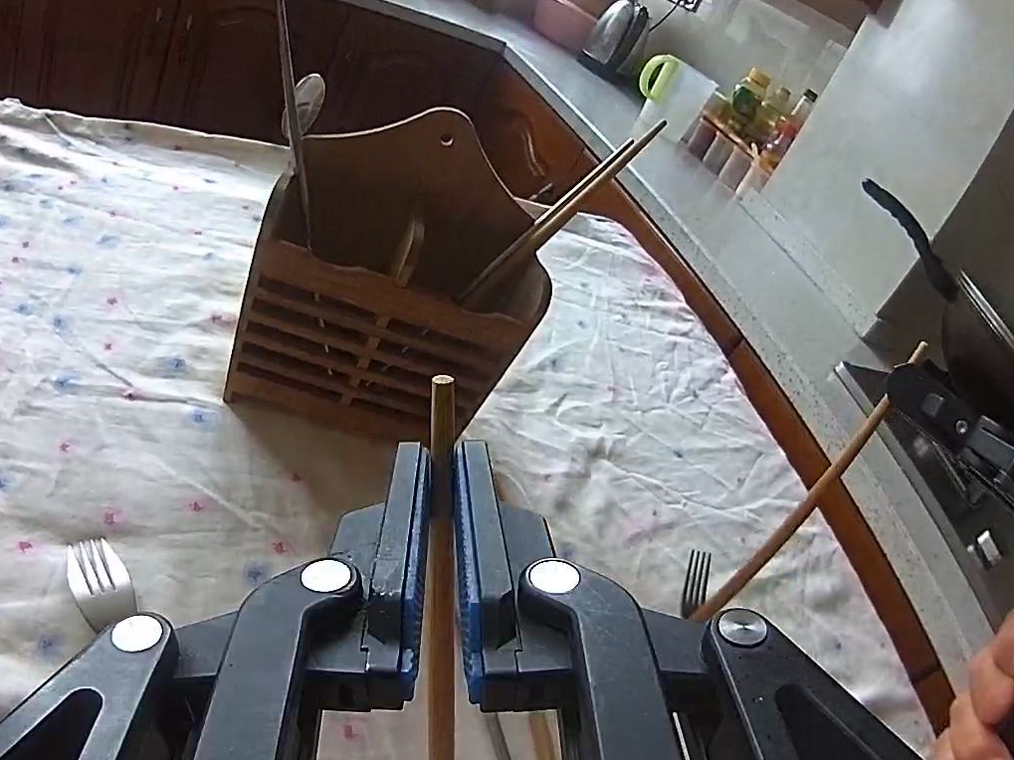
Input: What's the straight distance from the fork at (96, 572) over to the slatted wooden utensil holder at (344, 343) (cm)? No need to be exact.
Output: 17 cm
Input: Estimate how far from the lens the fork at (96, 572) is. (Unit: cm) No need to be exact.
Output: 22 cm
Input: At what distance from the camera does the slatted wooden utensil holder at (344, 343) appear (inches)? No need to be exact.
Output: 12 in
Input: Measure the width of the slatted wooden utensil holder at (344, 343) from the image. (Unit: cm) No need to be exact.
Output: 14 cm
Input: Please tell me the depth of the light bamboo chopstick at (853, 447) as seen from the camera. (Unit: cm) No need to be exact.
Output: 20 cm
